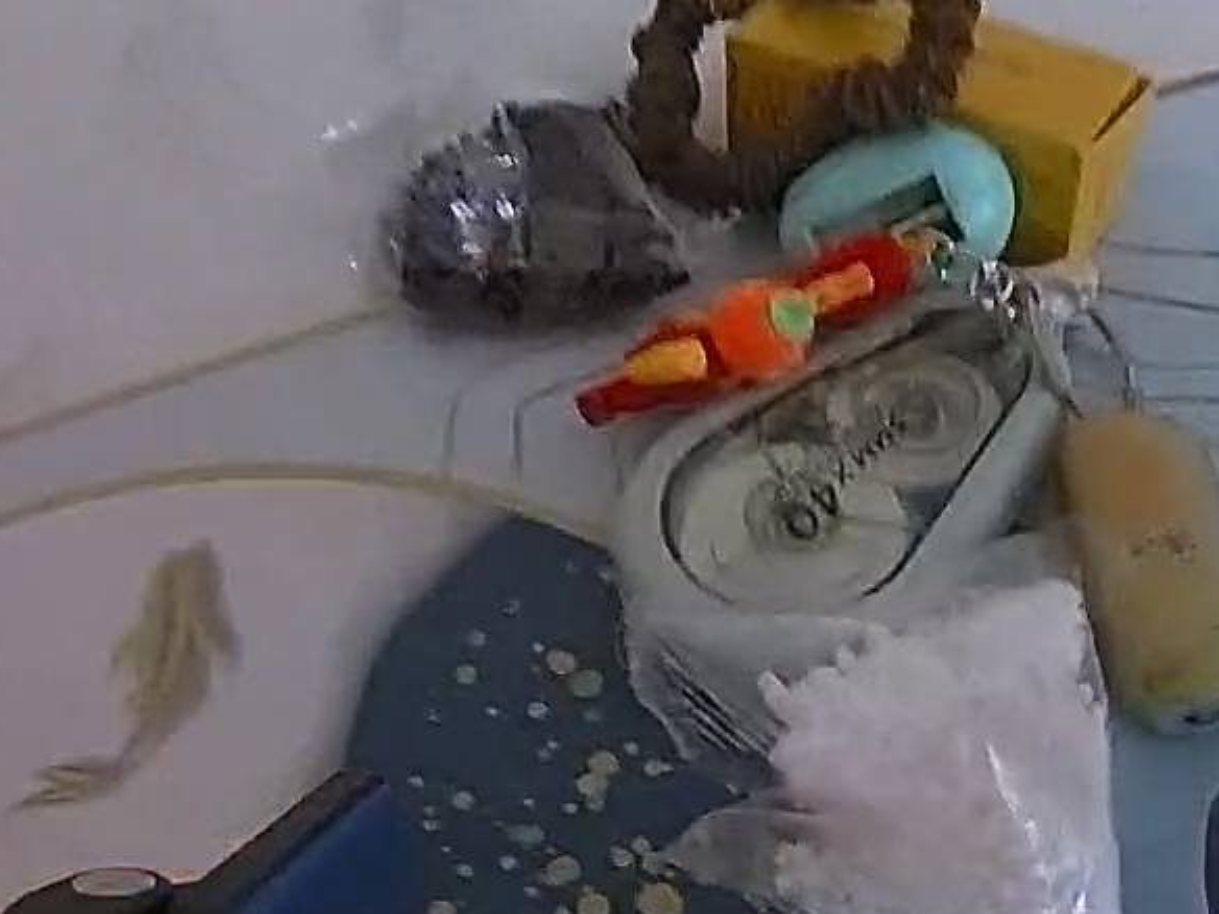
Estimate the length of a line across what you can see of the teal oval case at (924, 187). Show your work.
Actual span ≈ 3.7 cm
Edge pixels: (793, 180), (1014, 192)
Span in the image = √((1014 − 793)² + (192 − 180)²) = 221 px
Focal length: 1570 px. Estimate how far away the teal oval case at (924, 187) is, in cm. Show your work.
Distance from the camera = focal length × actual span / span in the image = 1570 × 3.7 / 221 = 26.3 cm
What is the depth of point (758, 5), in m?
0.279
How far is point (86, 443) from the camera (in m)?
0.259
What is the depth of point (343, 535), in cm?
24.5
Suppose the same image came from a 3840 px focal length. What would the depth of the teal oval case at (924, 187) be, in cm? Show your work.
Distance from the camera = focal length × actual span / span in the image = 3840 × 3.7 / 221 = 64.3 cm
